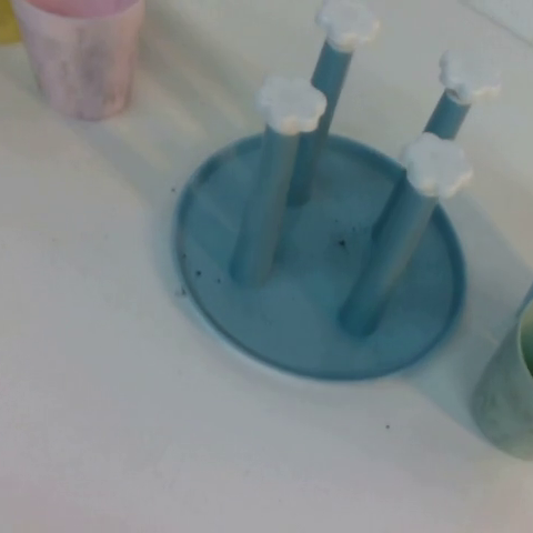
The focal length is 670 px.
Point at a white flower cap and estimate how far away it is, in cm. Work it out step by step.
Location: (291, 106)
Edges: (260, 90), (319, 119)
Size in pixels = √((319 − 260)² + (119 − 90)²) = 66 px
Physical size ≈ 2.8 cm
Distance = focal length × physical size ÷ size in pixels = 670 × 2.8 ÷ 66 = 28.4 cm
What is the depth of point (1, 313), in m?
0.355
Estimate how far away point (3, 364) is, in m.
0.341
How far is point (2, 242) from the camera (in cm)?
37.6
